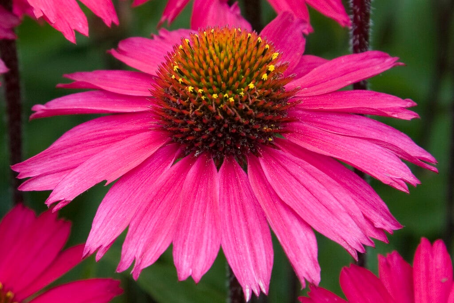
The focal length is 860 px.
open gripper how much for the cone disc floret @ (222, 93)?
about 34 mm
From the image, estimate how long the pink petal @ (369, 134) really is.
about 34 mm
